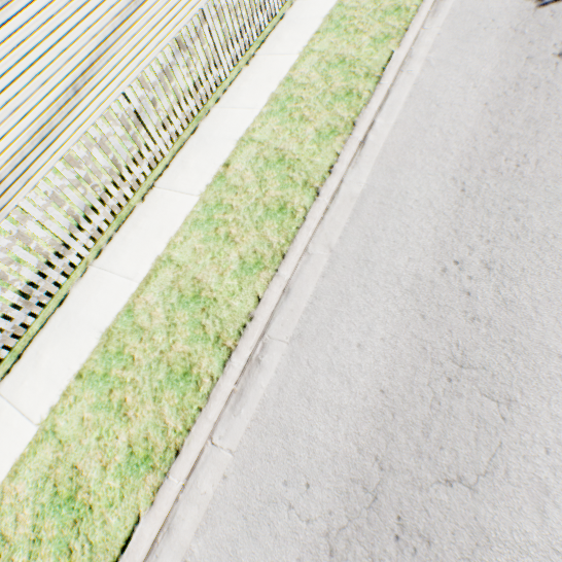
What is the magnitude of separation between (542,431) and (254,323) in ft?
9.63

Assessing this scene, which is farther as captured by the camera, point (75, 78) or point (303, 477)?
point (75, 78)

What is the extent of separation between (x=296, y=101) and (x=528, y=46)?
12.1ft

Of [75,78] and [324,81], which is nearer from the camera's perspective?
[324,81]

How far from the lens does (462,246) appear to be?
4.05 m

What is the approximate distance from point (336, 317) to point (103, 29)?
28.4ft

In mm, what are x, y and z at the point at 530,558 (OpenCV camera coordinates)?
(1910, 2135, 2515)

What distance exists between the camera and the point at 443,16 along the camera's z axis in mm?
6706

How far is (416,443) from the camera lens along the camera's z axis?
3.08 metres

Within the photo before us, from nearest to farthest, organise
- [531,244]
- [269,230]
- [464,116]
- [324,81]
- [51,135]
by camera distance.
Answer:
[531,244] → [269,230] → [464,116] → [324,81] → [51,135]

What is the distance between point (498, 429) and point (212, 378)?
2870mm

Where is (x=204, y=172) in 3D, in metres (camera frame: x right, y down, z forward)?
(-1.36, -1.89, 5.83)

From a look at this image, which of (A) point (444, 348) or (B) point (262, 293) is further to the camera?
(B) point (262, 293)

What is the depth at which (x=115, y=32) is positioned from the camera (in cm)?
795

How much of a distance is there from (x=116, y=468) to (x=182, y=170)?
15.8 ft

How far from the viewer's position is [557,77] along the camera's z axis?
5.13 m

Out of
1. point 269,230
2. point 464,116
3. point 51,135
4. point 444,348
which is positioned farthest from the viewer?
point 51,135

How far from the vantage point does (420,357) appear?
348cm

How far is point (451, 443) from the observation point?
3.02 m

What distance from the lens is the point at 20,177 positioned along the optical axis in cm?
685

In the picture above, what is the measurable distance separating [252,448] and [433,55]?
7.01 meters

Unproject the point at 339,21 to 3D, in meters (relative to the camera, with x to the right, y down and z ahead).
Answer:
(1.21, -5.49, 7.39)

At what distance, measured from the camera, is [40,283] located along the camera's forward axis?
4.93m
